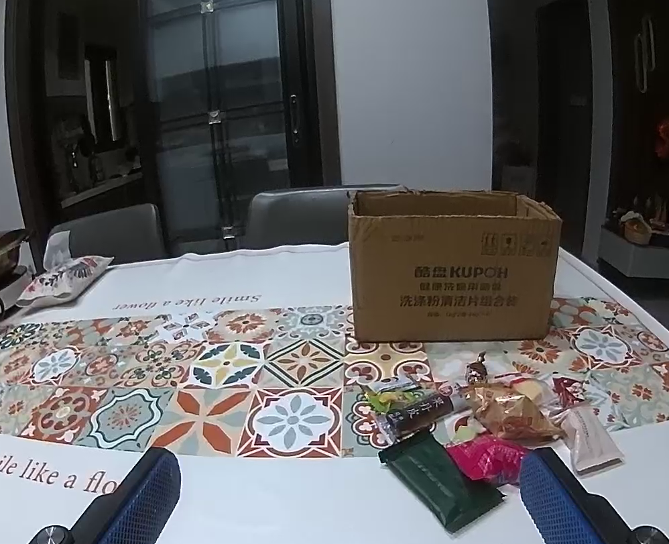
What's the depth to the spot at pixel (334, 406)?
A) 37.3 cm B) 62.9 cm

A) 37.3 cm

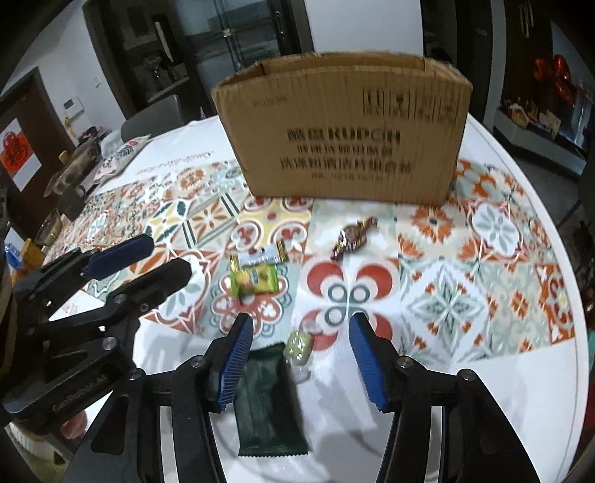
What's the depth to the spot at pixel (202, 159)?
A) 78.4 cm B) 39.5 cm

B) 39.5 cm

